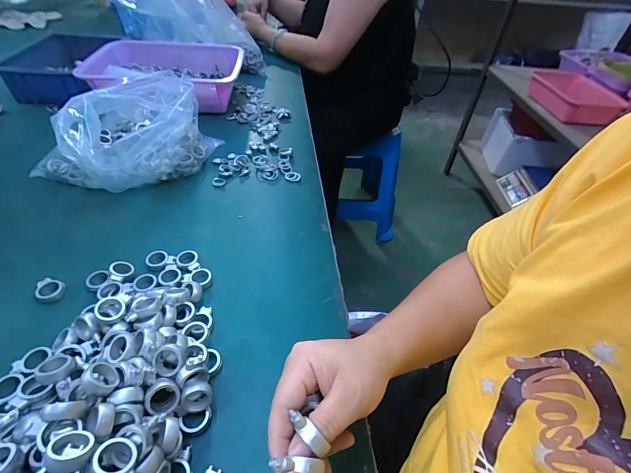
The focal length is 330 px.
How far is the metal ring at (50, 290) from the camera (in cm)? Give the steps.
Edges: (34, 290), (65, 290)
True size ≈ 3.5 cm
Size in the image = 65 − 34 = 31 px
Distance from the camera = focal length × true size ÷ size in the image = 330 × 3.5 ÷ 31 = 37.3 cm
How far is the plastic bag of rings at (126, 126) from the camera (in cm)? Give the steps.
Edges: (30, 177), (202, 134)
True size ≈ 27.2 cm
Size in the image = √((202 − 30)² + (177 − 134)²) = 177 px
Distance from the camera = focal length × true size ÷ size in the image = 330 × 27.2 ÷ 177 = 50.7 cm
